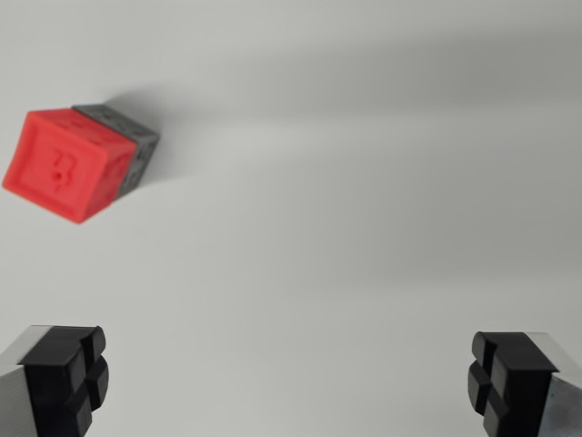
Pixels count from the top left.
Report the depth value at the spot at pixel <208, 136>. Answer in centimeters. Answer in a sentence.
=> From the viewpoint of this photo, the spot at pixel <208, 136> is 39.0 cm away.
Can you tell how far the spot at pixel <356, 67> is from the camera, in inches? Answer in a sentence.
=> The z-distance from the camera to the spot at pixel <356, 67> is 14.8 in.
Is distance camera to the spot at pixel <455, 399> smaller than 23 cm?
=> No.
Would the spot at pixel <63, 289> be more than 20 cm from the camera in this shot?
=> Yes.
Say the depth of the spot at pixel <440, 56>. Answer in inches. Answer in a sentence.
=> The camera is separated from the spot at pixel <440, 56> by 14.7 in.
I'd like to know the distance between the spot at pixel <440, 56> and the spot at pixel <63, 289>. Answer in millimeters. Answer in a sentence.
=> The vector from the spot at pixel <440, 56> to the spot at pixel <63, 289> has a length of 387 mm.
